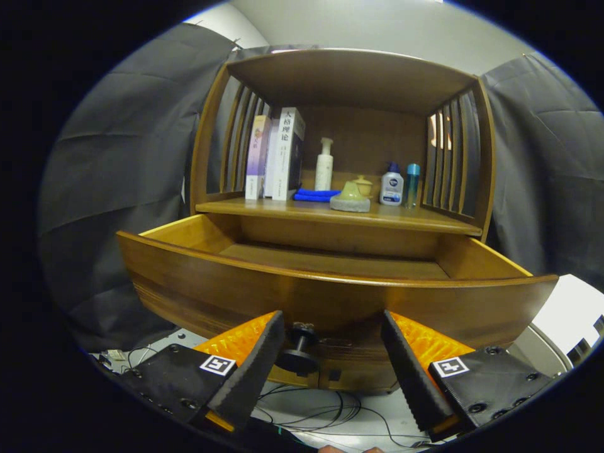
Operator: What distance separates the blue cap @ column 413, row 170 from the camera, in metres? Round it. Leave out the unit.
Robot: 0.47
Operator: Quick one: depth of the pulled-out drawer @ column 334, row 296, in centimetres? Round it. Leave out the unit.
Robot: 13
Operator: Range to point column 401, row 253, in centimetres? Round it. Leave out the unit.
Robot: 41
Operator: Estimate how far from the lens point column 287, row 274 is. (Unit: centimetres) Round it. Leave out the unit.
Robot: 13
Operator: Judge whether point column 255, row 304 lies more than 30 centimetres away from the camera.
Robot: no
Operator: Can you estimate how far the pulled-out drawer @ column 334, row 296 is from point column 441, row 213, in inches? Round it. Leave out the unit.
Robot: 17
